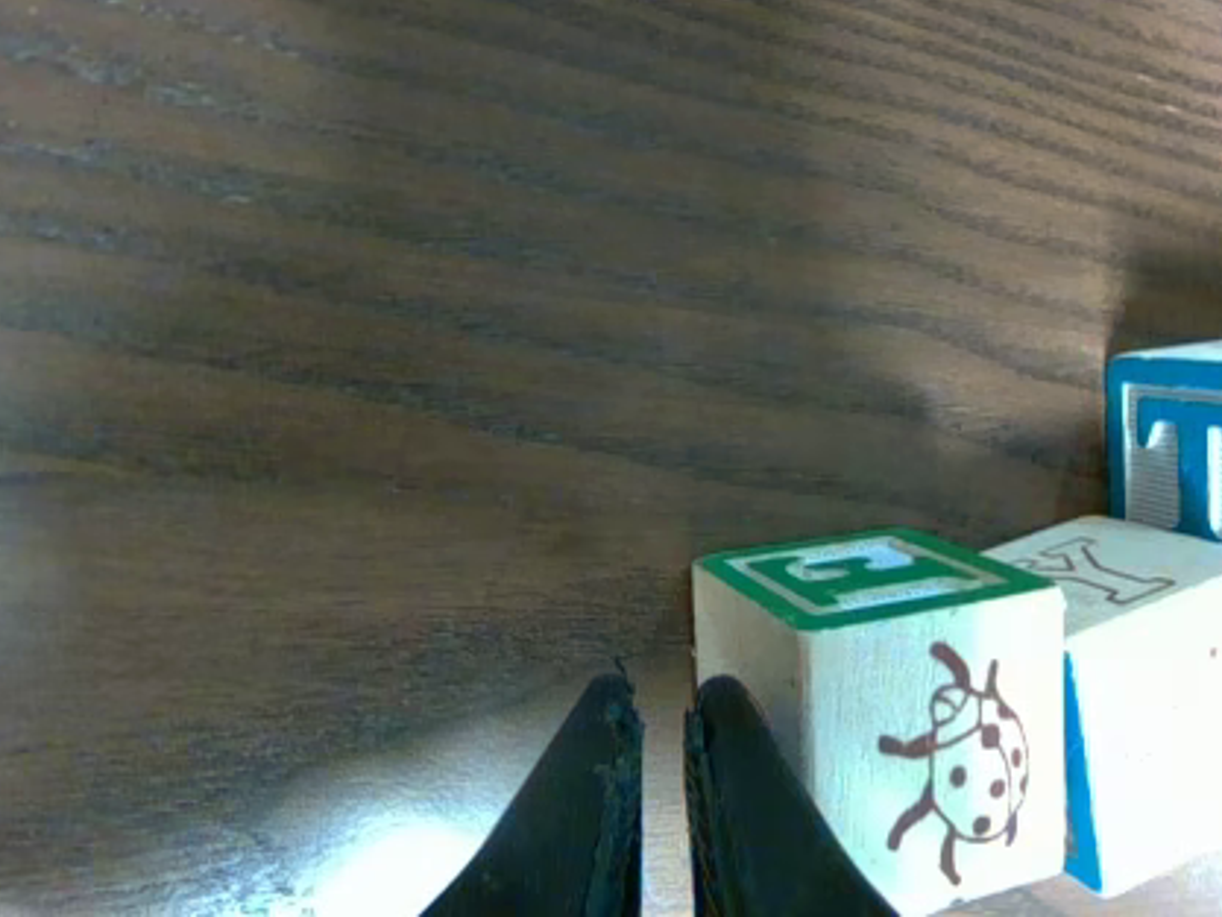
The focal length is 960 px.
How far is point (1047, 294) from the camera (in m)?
0.129
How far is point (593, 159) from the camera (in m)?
0.107
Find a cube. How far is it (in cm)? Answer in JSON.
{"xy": [1188, 728], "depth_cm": 10.0}
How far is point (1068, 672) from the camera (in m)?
0.095
